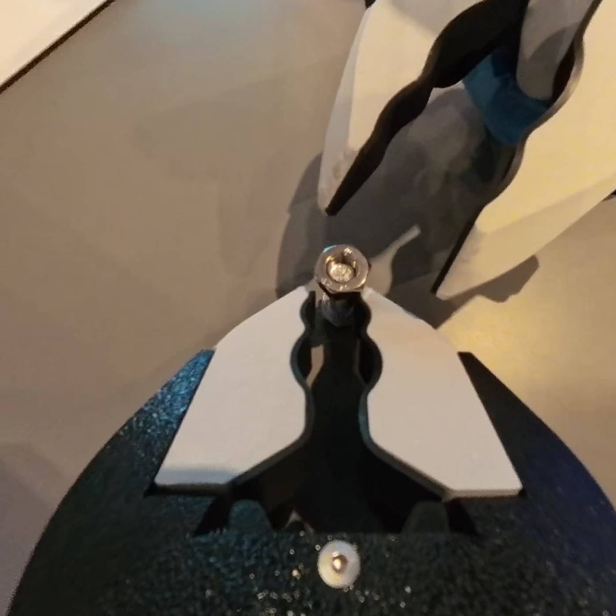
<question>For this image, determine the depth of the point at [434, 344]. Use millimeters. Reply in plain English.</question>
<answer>The camera is 95 millimeters from the point at [434, 344].</answer>
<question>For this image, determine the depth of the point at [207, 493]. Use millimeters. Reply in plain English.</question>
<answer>The camera is 63 millimeters from the point at [207, 493].</answer>
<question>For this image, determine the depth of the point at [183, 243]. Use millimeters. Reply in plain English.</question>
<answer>The camera is 171 millimeters from the point at [183, 243].</answer>
